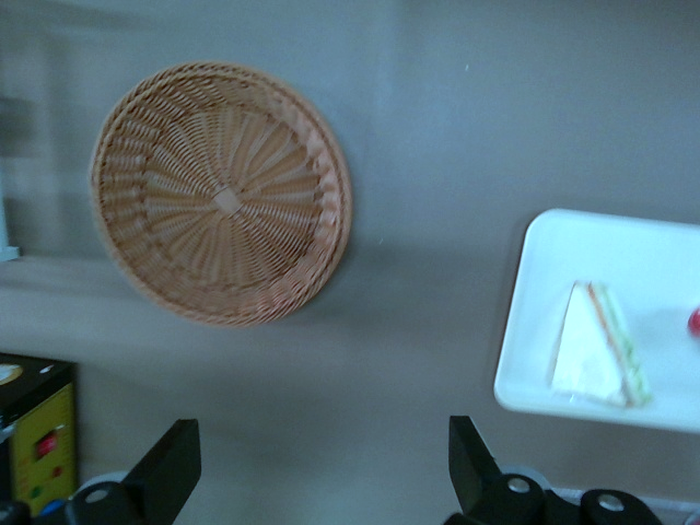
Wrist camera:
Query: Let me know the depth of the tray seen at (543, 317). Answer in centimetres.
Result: I'd estimate 54.3 cm.
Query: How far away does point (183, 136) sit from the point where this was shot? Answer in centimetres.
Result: 50.1 cm.
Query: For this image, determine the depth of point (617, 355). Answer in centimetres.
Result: About 54.9 cm from the camera.
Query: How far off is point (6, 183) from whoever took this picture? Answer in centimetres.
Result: Around 52.9 cm.
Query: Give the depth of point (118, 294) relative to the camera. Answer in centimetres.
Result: Looks like 56.0 cm.
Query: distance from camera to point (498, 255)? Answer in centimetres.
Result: 52.8 cm or so.
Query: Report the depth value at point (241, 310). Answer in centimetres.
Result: Its depth is about 52.1 cm.
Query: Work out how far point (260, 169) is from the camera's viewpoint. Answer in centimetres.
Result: It's about 50.9 cm away.
